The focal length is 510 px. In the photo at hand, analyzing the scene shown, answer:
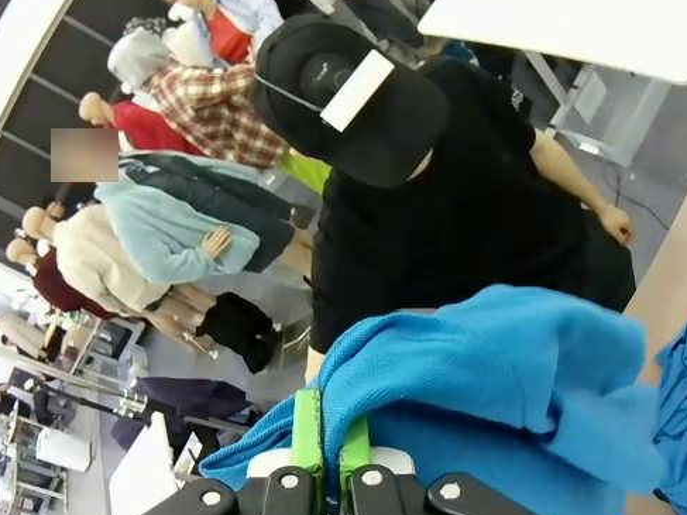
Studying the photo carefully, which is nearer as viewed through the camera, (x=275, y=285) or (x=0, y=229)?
(x=275, y=285)

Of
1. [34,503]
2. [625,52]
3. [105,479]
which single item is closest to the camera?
[625,52]

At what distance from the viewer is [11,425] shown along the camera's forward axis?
553.7 centimetres

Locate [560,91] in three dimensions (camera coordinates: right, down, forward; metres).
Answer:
(1.000, -0.752, 2.119)

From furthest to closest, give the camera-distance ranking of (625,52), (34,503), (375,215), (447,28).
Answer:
(34,503)
(447,28)
(625,52)
(375,215)

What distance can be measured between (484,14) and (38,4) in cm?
554.2

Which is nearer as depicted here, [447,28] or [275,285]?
[447,28]

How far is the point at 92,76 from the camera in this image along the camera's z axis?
5.58 meters

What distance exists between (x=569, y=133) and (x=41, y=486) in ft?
22.33

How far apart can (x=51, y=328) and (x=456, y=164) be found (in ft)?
16.68

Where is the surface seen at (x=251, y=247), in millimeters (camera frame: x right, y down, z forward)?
(-359, -39, 1992)

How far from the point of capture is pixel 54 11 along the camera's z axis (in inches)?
191.06

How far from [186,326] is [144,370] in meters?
1.85

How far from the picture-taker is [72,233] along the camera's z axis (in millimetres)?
2490

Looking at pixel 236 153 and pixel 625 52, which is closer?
pixel 625 52

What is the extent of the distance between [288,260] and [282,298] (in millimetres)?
1109

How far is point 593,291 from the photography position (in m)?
1.02

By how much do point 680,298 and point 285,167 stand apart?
1.82 metres

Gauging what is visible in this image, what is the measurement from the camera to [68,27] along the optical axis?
512.5 centimetres

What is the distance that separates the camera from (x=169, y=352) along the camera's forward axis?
438.0 centimetres

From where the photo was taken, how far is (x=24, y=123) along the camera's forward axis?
544.5 cm

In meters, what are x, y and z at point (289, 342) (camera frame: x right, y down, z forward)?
(-0.325, 0.519, 3.105)

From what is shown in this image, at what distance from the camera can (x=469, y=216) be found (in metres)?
0.83
